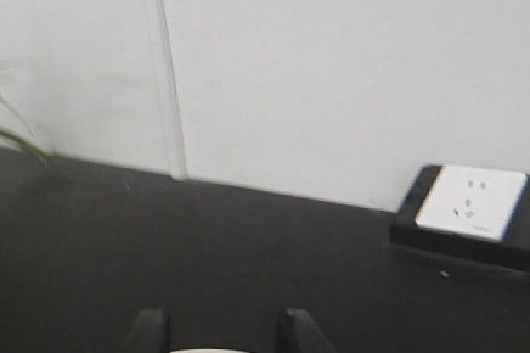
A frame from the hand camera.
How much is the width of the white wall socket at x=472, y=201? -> 9 cm
